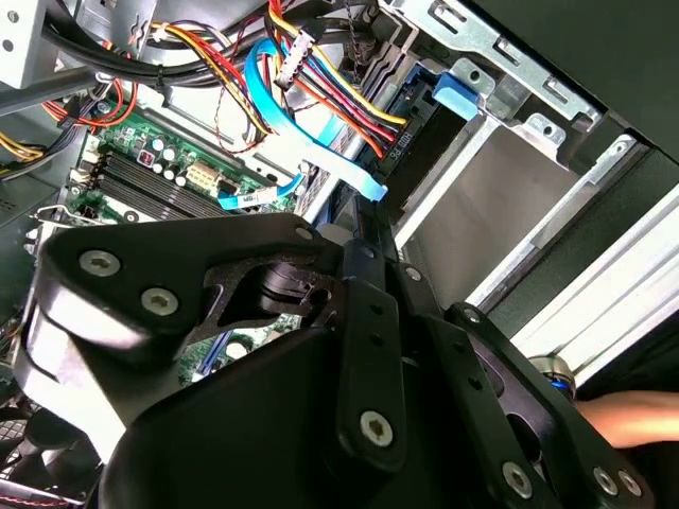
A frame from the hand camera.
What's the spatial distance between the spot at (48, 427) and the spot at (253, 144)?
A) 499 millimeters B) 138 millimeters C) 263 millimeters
C

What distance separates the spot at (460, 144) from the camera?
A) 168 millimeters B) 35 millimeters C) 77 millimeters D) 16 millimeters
A

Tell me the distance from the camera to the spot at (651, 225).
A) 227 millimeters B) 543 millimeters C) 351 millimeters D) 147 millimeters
C

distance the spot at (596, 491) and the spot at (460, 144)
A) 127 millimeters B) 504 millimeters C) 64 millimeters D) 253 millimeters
A

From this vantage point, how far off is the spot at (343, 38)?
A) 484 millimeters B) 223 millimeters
B

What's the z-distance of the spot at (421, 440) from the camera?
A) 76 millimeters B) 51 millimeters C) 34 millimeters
A

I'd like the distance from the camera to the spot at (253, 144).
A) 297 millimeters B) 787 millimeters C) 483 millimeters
A

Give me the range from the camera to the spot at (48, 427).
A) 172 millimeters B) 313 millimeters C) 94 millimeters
B

